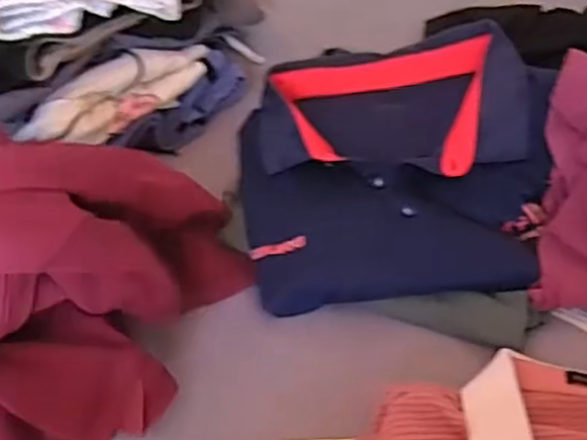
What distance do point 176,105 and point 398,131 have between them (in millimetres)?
201

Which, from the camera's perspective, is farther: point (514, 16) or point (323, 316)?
point (514, 16)

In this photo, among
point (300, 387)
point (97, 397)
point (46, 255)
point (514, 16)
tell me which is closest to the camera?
point (46, 255)

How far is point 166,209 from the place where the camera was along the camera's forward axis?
18.84 inches

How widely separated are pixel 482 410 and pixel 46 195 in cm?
29.5

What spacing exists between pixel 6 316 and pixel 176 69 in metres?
0.322

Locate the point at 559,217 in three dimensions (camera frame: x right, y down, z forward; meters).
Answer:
(0.205, -0.002, 0.529)

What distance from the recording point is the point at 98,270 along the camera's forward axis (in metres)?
0.415

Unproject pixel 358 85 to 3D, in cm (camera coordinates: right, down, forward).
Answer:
(5.8, -11.8, 62.6)

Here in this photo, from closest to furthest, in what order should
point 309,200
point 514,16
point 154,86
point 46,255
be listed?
point 46,255 → point 309,200 → point 154,86 → point 514,16

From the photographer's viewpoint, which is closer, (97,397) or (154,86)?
(97,397)

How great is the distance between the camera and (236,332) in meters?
0.513

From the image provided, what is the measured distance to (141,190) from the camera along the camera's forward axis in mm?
461

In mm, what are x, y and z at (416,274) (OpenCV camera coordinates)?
(92, 41, 519)

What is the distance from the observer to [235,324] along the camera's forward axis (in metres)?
0.516

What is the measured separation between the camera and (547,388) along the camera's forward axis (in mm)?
466

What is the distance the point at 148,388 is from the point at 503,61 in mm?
397

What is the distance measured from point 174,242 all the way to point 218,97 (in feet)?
0.608

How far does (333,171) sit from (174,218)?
147mm

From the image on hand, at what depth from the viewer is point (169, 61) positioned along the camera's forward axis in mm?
645

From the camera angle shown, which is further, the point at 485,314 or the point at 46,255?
the point at 485,314

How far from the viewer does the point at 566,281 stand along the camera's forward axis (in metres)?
0.529

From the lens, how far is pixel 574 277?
527 mm
